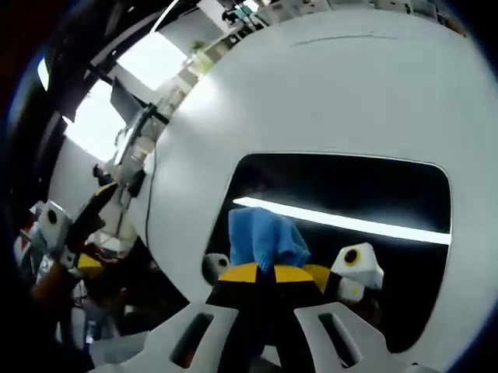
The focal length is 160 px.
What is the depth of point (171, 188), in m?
0.29
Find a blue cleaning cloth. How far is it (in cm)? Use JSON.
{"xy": [265, 238], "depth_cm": 10.8}
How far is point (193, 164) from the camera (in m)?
0.27
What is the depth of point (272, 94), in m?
0.23
